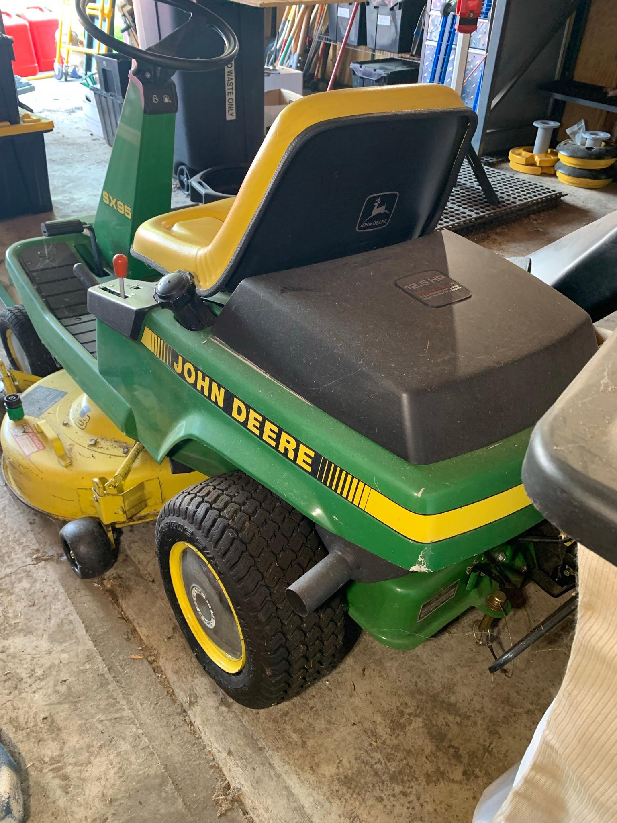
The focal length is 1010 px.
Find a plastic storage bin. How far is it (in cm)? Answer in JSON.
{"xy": [384, 72], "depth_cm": 487.0}
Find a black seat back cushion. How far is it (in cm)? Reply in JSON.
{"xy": [354, 189], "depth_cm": 168.4}
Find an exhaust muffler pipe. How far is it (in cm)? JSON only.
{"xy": [321, 581], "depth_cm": 147.4}
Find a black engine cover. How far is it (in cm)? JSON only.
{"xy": [413, 343], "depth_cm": 152.5}
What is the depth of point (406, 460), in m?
1.451
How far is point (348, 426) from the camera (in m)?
1.506
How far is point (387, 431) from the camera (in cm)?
146.1
